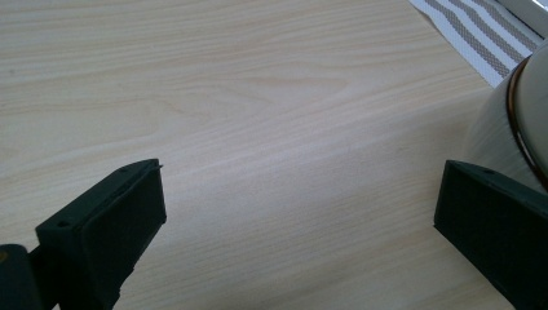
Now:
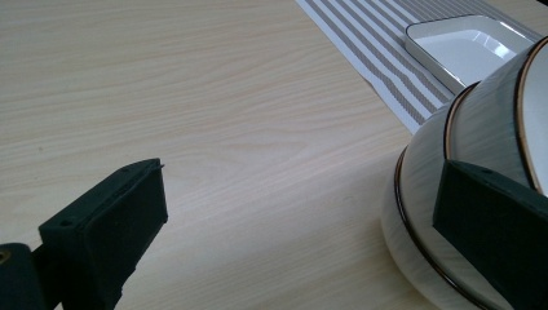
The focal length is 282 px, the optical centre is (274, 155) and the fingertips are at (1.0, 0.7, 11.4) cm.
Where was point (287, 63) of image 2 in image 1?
out of view
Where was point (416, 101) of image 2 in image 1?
[487, 39]
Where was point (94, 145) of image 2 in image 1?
[80, 70]
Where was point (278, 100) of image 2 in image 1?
[311, 29]
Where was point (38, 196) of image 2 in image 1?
[4, 127]
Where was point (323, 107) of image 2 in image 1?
[368, 41]
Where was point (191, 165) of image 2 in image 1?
[201, 100]
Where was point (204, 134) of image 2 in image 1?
[218, 65]
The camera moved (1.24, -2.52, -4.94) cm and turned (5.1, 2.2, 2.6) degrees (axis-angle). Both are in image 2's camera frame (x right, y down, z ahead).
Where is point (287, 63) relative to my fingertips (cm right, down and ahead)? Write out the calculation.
Match in image 1: out of view, so can't triangulate
Depth by eye ≈ 31.4 cm
Right of the camera = (x - centre x) * depth / focal length = (287 - 274) * 31.4 / 282 = 1.4 cm
Down from the camera = (y - centre y) * depth / focal length = (63 - 155) * 31.4 / 282 = -10.2 cm
From the fingertips = (right, down, depth) - fingertips = (1.4, -10.2, 31.4) - (1.0, 0.7, 11.4) = (0.4, -10.9, 20.0) cm
Between the fingers? no
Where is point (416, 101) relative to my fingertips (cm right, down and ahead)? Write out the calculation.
Match in image 1: (487, 39)
Lens distortion: small
Corrected for the turn = (487, 39) rotated by (-5.1, -2.2, -2.6) degrees = (459, 61)
Disparity in x = 459 - 416 = 43 px
Pixels from centre = 459 - 274 = 185 px
Depth = (focal length * move right - pixels from centre * move ahead) / disparity = (282 * 1.24 - 185 * (-4.94)) / 43 = (349.68 - (-913.9)) / 43 = 1263.58 / 43 = 29.4 cm
Right of the camera ≈ 15.1 cm
Down from the camera ≈ -5.7 cm
From the fingertips = (right, down, depth) - fingertips = (15.1, -5.7, 29.4) - (1.0, 0.7, 11.4) = (14.1, -6.4, 18.0) cm
Between the fingers? no
